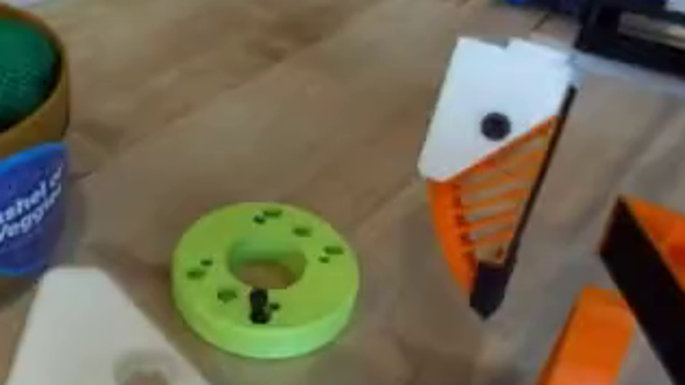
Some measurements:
### From the viewpoint of this shot, is point x=664, y=199 under 50 inches away?
Yep.

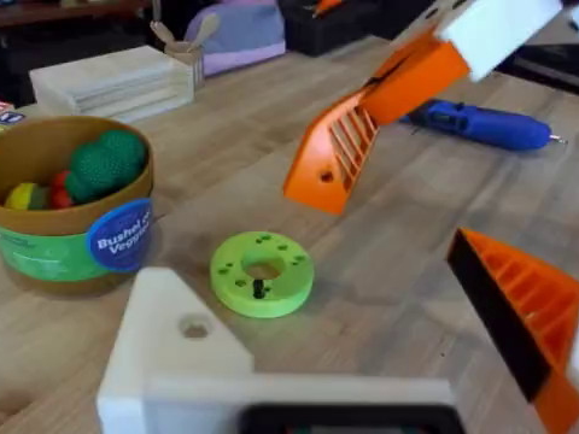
### From the viewpoint of this shot, is the small dark screw seen at x=257, y=287 under 10 inches away?
Nope.

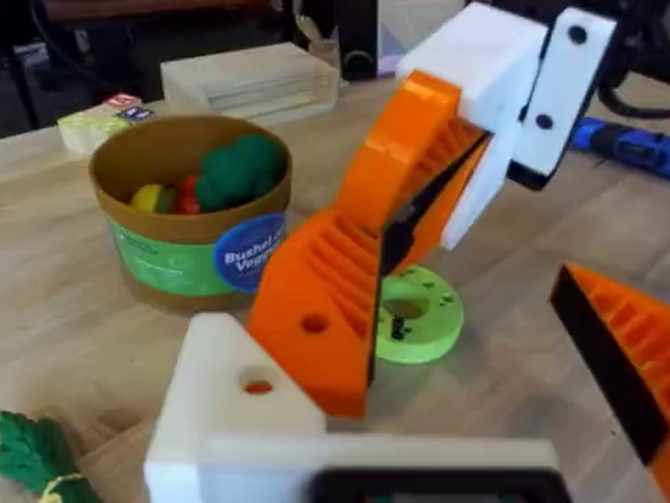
### From the viewpoint of this shot, is point x=628, y=229 under 30 inches away?
Yep.

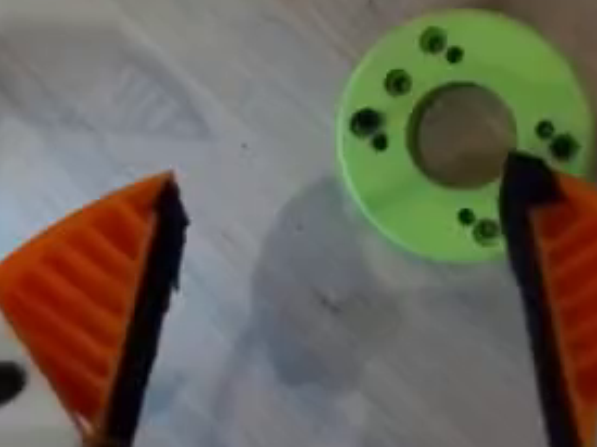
### From the viewpoint of this shot, is the green disc seen at x=459, y=129 under 9 inches away?
Nope.

